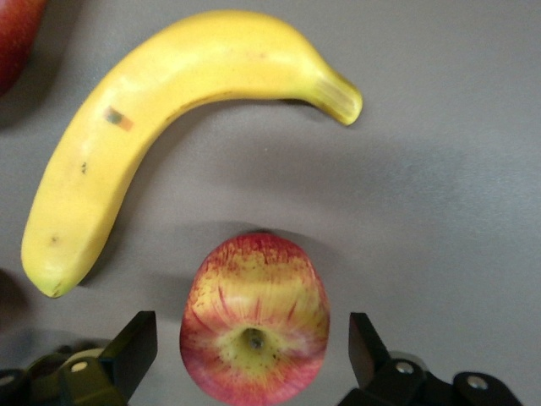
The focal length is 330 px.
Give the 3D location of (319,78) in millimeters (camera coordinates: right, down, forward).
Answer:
(21, -58, 147)

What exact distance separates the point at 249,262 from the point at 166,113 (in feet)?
0.243

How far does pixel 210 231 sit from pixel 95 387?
104 mm

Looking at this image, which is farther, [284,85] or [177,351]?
[177,351]

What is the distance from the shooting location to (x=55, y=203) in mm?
145

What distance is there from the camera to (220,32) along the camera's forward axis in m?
0.134

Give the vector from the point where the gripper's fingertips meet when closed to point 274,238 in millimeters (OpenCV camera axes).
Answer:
(11, -46, 1)

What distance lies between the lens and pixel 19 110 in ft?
0.565

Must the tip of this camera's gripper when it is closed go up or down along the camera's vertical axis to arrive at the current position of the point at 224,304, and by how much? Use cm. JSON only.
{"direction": "up", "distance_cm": 2.4}

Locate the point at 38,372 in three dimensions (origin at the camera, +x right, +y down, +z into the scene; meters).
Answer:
(-0.123, 0.087, 0.170)

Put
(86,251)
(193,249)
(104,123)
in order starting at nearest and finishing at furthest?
(104,123)
(86,251)
(193,249)

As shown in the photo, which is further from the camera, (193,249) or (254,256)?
(193,249)

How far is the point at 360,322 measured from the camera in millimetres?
139

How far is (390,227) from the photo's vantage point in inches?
7.38

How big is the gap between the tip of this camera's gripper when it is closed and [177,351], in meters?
0.067

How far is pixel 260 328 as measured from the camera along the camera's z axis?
0.132 meters

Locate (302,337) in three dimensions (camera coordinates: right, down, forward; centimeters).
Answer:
(1.2, 5.3, 13.1)

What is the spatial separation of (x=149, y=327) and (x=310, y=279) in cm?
7.4

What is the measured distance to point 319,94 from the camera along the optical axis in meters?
0.151

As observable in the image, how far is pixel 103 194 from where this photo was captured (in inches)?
5.88

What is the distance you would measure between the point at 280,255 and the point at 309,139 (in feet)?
0.222

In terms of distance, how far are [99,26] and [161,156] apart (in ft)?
0.233

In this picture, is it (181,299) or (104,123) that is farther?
(181,299)

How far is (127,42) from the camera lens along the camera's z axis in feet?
0.547

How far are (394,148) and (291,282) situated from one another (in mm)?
97

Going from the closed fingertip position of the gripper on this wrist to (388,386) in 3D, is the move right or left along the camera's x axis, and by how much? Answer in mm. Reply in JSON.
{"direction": "right", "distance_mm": 44}

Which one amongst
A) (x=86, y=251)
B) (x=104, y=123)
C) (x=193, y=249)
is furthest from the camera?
(x=193, y=249)
